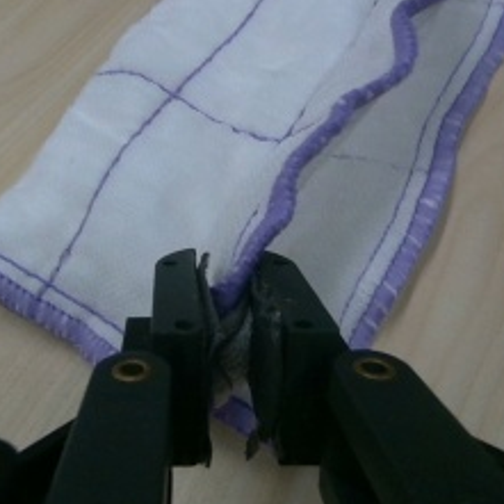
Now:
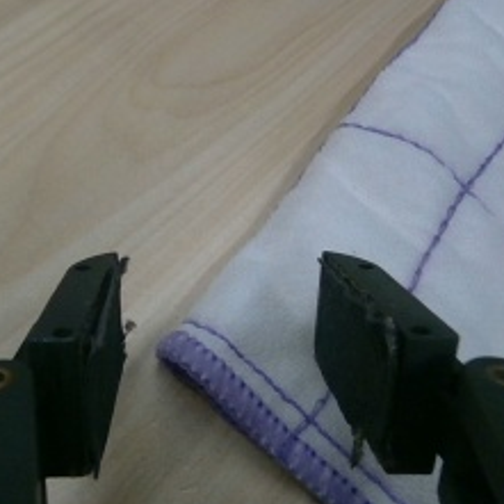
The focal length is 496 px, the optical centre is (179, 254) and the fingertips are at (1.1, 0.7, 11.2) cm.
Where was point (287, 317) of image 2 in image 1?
[27, 220]
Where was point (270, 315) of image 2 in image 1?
[15, 221]
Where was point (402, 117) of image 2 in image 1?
[126, 56]
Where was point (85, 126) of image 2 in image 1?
out of view
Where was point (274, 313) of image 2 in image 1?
[18, 219]
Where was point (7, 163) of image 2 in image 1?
out of view
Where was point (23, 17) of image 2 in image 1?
out of view
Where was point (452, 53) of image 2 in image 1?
[177, 0]
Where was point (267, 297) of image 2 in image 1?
[15, 209]
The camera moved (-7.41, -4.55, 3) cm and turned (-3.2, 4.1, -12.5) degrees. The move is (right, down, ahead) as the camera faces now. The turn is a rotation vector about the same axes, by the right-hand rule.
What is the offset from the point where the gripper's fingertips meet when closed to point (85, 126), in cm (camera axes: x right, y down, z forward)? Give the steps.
Same point in image 1: out of view, so can't triangulate
Estimated depth ~ 15.5 cm
Right of the camera = (x - centre x) * depth / focal length = (85 - 179) * 15.5 / 496 = -2.9 cm
Down from the camera = (y - centre y) * depth / focal length = (126 - 254) * 15.5 / 496 = -4.0 cm
Offset = (right, down, depth) - fingertips = (-2.9, -4.0, 15.5) - (1.1, 0.7, 11.2) = (-4.0, -4.7, 4.3) cm
Would closing now pinch that exact spot? no
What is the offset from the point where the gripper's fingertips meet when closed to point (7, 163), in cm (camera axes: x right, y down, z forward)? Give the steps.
Same point in image 1: out of view, so can't triangulate
Estimated depth ~ 14.7 cm
Right of the camera = (x - centre x) * depth / focal length = (7 - 179) * 14.7 / 496 = -5.1 cm
Down from the camera = (y - centre y) * depth / focal length = (163 - 254) * 14.7 / 496 = -2.7 cm
Offset = (right, down, depth) - fingertips = (-5.1, -2.7, 14.7) - (1.1, 0.7, 11.2) = (-6.2, -3.4, 3.5) cm
Would closing now pinch that exact spot? no
